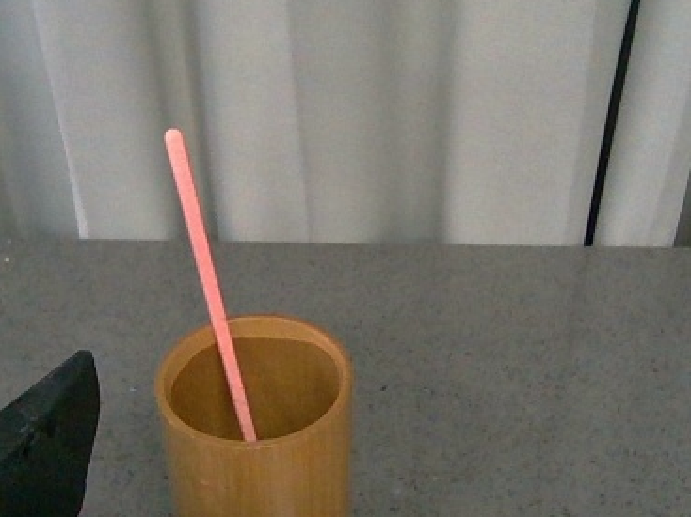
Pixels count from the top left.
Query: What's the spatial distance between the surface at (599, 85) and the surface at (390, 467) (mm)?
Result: Approximately 320 mm
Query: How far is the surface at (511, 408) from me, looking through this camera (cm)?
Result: Approximately 47.5 cm
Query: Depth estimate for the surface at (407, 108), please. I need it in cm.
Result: Approximately 60.0 cm
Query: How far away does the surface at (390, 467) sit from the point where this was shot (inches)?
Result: Approximately 17.2 in
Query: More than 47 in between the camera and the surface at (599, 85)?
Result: No
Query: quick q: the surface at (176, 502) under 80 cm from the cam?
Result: Yes
